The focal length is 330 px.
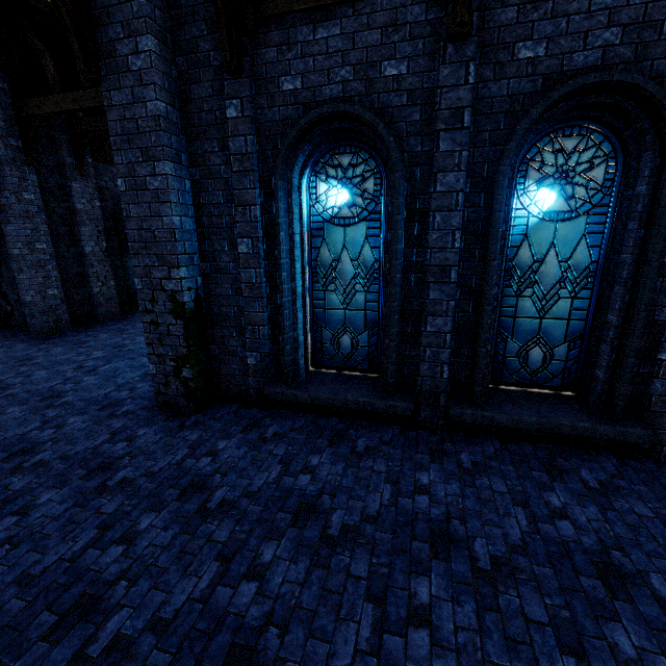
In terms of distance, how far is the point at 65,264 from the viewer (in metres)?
11.8

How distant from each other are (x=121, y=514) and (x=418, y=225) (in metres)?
5.21

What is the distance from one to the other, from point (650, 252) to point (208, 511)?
5.99 metres

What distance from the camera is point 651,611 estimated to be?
279 centimetres

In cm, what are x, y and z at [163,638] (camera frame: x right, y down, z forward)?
(-134, 242, 264)

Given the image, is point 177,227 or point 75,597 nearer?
point 75,597

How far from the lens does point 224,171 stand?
5.23m

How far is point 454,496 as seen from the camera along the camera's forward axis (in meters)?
4.04

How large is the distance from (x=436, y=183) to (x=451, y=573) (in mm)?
4464

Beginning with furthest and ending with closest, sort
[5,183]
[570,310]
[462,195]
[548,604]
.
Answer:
[5,183] → [570,310] → [462,195] → [548,604]

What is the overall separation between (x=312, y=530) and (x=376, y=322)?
10.6 ft

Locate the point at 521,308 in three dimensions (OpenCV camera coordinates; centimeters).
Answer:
(284, -37, 500)

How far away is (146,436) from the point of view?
5.36m

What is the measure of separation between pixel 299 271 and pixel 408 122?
2.56m

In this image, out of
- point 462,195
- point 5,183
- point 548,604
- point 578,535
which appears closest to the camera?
point 548,604

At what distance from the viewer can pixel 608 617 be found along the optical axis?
9.02ft

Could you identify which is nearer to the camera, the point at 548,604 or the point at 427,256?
the point at 548,604

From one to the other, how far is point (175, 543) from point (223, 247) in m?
4.21

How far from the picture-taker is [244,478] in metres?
4.40

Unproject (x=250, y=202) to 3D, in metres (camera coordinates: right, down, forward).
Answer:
(-1.29, -2.04, 5.19)

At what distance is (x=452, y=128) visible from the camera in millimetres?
4238

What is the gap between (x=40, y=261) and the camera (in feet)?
35.2

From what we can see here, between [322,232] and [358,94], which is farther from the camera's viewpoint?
[322,232]
